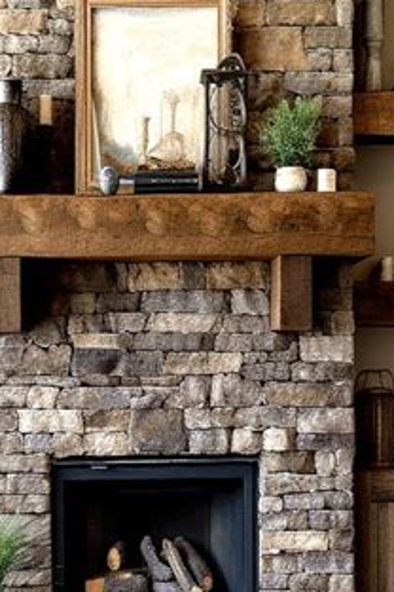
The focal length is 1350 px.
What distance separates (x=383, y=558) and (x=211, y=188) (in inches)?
52.8

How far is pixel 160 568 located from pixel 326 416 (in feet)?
2.50

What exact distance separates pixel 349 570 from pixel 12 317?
4.38 ft

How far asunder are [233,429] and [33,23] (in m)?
1.46

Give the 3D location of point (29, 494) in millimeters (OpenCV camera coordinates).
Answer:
(-536, 633, 4299)

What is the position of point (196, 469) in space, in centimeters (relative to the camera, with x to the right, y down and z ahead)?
(0, 56, 436)

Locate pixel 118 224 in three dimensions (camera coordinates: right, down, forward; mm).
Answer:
(-238, -215, 4077)

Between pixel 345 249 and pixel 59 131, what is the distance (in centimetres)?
102

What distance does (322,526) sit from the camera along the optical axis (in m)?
4.33

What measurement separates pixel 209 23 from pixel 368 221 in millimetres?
845

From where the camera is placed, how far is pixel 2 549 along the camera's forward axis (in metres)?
4.00

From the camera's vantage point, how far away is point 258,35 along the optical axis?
438 cm

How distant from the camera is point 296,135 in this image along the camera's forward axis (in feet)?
13.7

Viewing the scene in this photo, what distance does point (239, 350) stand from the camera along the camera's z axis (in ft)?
14.2

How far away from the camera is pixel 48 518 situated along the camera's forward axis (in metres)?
4.30

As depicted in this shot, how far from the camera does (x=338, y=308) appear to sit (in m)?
4.37

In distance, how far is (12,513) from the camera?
429 centimetres

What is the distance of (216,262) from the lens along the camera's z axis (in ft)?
14.3
